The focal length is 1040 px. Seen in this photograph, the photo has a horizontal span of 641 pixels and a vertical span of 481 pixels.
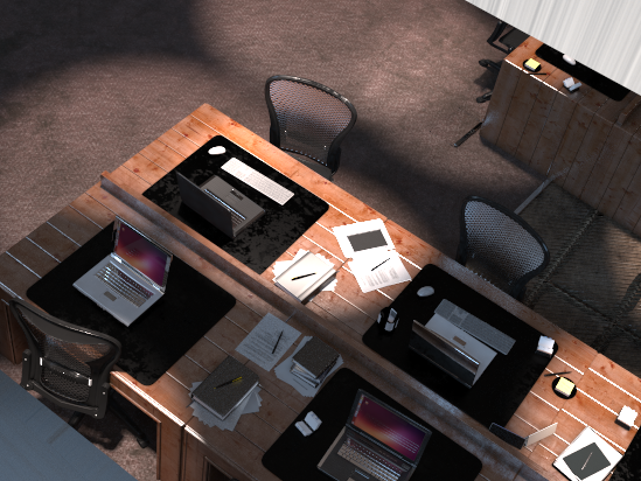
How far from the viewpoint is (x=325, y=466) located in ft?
16.0

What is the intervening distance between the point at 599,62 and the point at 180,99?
722 cm

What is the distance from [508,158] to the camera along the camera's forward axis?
292 inches

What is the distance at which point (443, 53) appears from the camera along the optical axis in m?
8.06

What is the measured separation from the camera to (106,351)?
202 inches

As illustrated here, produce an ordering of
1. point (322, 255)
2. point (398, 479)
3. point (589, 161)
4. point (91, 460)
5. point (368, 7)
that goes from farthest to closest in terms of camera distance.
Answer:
point (368, 7)
point (589, 161)
point (322, 255)
point (398, 479)
point (91, 460)

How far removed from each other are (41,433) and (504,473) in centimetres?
420

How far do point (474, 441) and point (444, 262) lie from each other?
3.62 feet

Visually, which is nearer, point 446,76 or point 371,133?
point 371,133

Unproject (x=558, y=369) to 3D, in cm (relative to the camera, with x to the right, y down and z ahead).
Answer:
(124, 67, 540)

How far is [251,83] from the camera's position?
7568 millimetres

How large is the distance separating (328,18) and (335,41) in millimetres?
284

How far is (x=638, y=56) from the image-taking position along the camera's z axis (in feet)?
0.94

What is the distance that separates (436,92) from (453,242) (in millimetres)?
1455

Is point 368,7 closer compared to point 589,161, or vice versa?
point 589,161

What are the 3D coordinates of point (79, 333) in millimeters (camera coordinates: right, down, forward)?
(-1104, 424, 4842)

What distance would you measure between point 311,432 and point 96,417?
3.66ft

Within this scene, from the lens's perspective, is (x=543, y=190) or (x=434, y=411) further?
(x=543, y=190)

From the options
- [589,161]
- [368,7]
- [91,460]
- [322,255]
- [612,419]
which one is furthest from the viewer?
[368,7]

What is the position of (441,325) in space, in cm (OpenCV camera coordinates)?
(64, 44, 543)

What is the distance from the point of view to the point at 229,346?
525cm

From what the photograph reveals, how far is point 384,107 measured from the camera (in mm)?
7575

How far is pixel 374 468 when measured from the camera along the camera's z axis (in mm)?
4892
